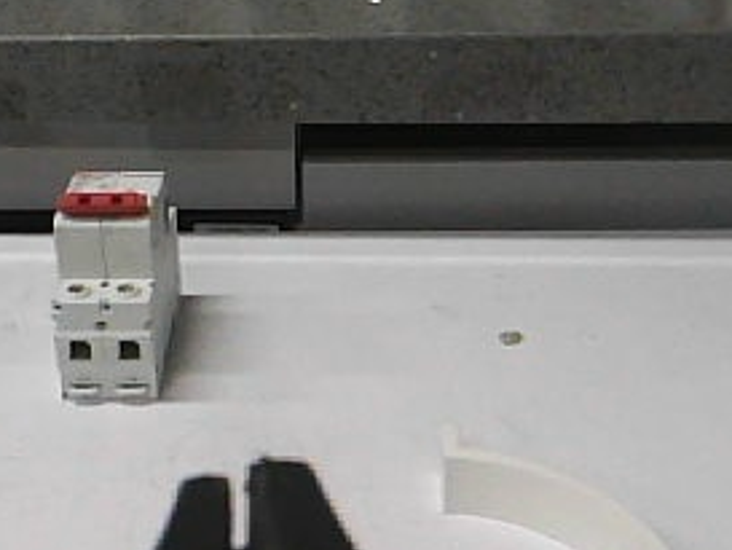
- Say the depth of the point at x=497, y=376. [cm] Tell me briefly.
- Depth: 49.2 centimetres.
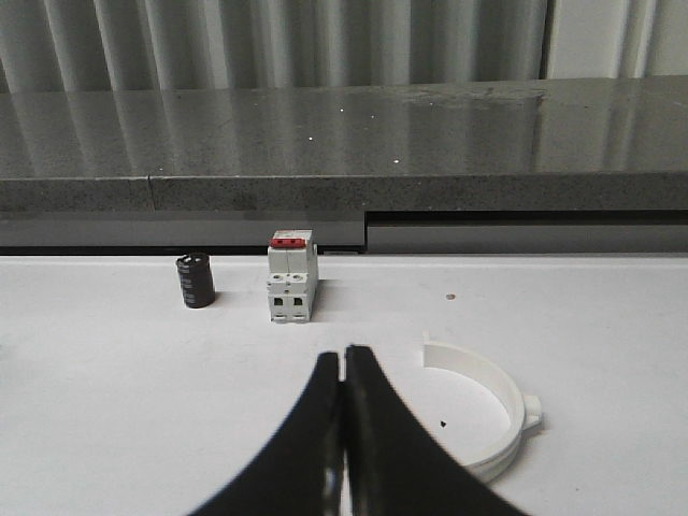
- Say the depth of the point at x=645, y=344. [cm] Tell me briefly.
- Depth: 43.0 centimetres.
